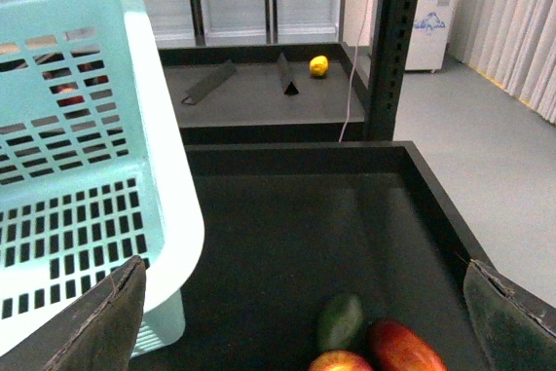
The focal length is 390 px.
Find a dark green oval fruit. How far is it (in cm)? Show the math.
Position in the image: (341, 317)
Endpoints: (317, 322), (362, 322)
Apparent span = 362 − 317 = 45 px
Physical span ≈ 5.9 cm
Depth = focal length × physical span / apparent span = 390 × 5.9 / 45 = 51.1 cm
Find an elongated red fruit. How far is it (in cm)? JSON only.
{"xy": [407, 360], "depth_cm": 45.0}
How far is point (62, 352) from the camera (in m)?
0.07
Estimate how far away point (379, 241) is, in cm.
70.3
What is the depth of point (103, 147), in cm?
40.7
